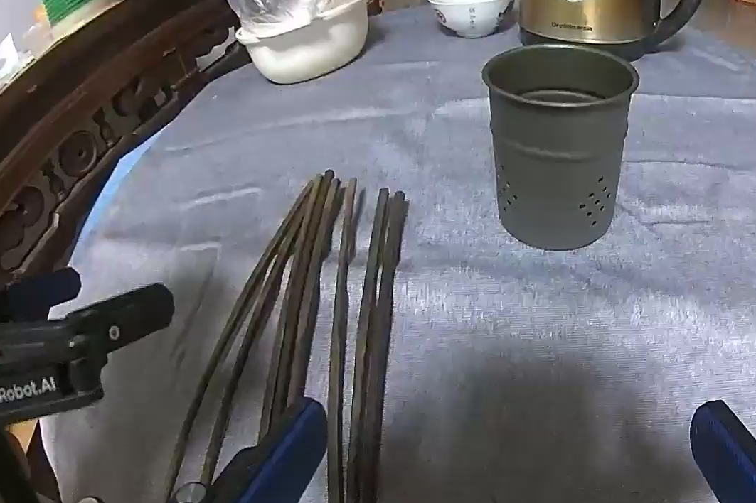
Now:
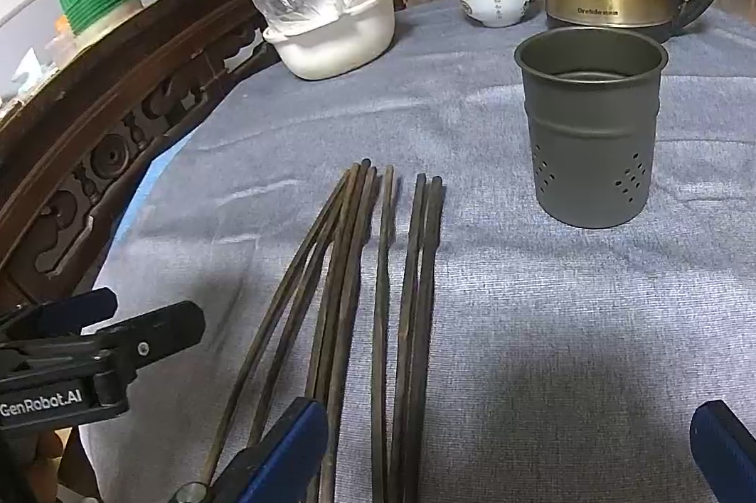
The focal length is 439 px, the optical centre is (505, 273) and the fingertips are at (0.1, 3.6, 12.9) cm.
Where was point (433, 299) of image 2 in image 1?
[391, 318]
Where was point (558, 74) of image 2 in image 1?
[526, 93]
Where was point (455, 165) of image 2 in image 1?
[419, 180]
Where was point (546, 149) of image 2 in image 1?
[510, 169]
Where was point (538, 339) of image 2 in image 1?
[495, 363]
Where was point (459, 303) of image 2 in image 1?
[417, 324]
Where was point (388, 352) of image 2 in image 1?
[345, 371]
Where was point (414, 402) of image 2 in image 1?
[370, 423]
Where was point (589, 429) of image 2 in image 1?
[545, 457]
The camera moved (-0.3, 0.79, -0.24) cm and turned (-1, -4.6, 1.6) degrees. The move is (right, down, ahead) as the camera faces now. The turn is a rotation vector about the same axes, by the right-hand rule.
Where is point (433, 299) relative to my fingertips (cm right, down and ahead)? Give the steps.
In image 1: (391, 318)
Lens distortion: too large to triangulate
Depth ≈ 24.3 cm
Right of the camera = (x − centre x) × depth ÷ focal length = (433 − 505) × 24.3 ÷ 439 = -4.0 cm
Down from the camera = (y − centre y) × depth ÷ focal length = (299 − 273) × 24.3 ÷ 439 = 1.4 cm
Offset = (right, down, depth) − fingertips = (-4.0, 1.4, 24.3) − (0.1, 3.6, 12.9) = (-4.1, -2.2, 11.4) cm
Between the fingers? no
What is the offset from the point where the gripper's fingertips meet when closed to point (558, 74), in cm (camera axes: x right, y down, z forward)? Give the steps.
In image 1: (526, 93)
Lens distortion: too large to triangulate
Depth ≈ 24.5 cm
Right of the camera ≈ 3.2 cm
Down from the camera ≈ -12.1 cm
Offset = (right, down, depth) − fingertips = (3.2, -12.1, 24.5) − (0.1, 3.6, 12.9) = (3.1, -15.7, 11.6) cm
Between the fingers? no
